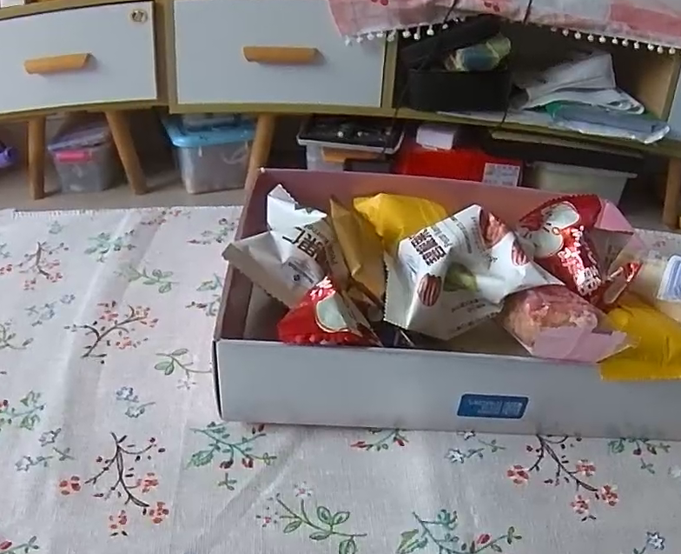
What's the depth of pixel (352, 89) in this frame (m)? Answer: approx. 1.120 m
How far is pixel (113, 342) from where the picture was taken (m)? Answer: approx. 0.346 m
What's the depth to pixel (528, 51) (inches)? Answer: approx. 45.1 in
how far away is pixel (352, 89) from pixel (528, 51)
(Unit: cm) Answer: approx. 34.4 cm
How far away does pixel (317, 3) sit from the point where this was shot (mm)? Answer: approx. 1036 mm
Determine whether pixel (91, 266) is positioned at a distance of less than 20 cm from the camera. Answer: no
